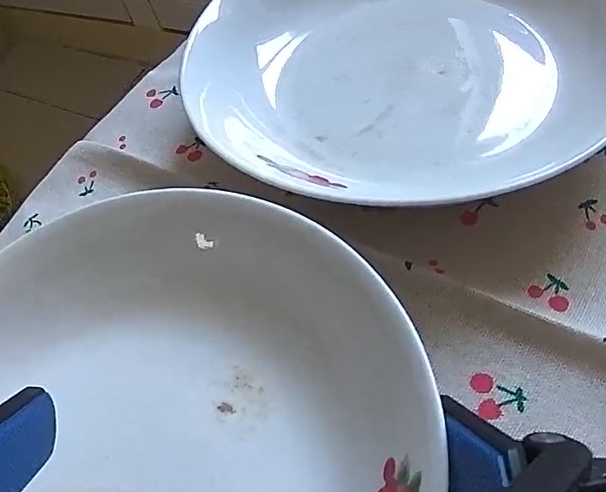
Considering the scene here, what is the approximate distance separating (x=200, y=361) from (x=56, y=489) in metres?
0.060

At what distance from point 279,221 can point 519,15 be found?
16.8cm

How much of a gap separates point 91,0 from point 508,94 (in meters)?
1.153

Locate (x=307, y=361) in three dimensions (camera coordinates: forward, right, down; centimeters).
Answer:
(15.8, 0.1, 2.9)

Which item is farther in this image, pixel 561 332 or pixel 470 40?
pixel 470 40

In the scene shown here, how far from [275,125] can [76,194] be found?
0.299ft

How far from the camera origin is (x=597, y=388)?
0.530 ft

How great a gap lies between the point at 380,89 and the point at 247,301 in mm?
120

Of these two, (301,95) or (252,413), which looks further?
(301,95)

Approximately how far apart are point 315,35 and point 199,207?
13.9 cm

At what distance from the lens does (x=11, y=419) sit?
0.349 ft

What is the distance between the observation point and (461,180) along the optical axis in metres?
0.205

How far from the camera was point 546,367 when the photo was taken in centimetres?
16.9

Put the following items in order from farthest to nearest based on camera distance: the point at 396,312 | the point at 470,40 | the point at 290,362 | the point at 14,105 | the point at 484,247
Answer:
the point at 14,105 → the point at 470,40 → the point at 484,247 → the point at 290,362 → the point at 396,312

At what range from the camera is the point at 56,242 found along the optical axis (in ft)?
0.593

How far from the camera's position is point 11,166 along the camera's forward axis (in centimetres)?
117.8

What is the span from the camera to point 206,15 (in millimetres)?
254

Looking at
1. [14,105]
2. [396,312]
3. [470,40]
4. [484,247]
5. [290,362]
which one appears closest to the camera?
[396,312]

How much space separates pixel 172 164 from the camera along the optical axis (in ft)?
0.830

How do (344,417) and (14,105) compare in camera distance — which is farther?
(14,105)

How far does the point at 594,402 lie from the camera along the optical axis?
159 millimetres

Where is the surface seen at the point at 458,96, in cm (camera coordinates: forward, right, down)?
(23.7, 6.1, -5.7)

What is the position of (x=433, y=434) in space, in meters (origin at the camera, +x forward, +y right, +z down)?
(0.119, 0.026, 0.036)
